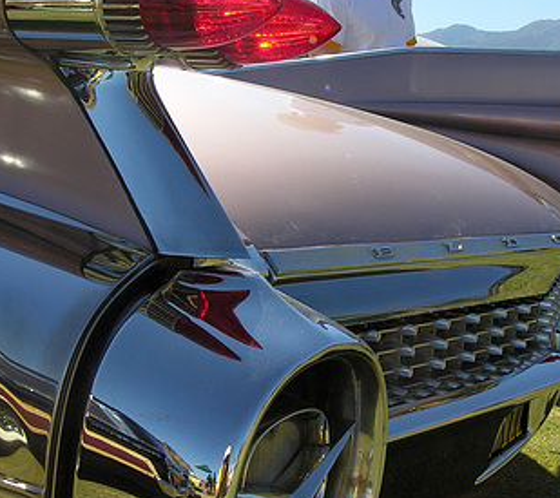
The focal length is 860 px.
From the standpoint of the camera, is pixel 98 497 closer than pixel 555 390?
Yes

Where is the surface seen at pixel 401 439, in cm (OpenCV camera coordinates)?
(20, 31, 144)

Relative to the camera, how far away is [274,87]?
2.40 metres

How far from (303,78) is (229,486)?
70.5 inches

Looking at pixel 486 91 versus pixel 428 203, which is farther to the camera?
pixel 486 91

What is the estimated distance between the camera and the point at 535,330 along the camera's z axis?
78.4 inches

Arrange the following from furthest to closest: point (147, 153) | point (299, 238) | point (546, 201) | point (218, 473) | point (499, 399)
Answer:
point (546, 201) > point (499, 399) > point (299, 238) > point (147, 153) > point (218, 473)

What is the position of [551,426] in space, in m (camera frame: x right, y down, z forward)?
(1.08, 0.70, 3.46)

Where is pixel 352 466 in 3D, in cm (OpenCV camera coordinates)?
(10, 29, 117)

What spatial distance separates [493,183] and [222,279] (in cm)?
115

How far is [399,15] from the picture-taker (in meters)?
3.91

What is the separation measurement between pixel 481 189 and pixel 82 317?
1.20 m

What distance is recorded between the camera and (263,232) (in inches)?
52.7

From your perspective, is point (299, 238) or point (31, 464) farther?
point (299, 238)

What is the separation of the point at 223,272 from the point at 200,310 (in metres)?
0.09

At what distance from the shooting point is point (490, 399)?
1.67m

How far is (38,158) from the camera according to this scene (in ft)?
3.48

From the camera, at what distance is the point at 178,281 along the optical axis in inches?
40.0

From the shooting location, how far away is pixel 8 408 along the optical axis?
0.94m

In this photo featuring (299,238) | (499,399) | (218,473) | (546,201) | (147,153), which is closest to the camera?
(218,473)

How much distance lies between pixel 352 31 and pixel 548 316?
205cm

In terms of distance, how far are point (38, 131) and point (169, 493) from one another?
1.54 ft

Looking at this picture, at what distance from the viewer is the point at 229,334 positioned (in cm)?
97
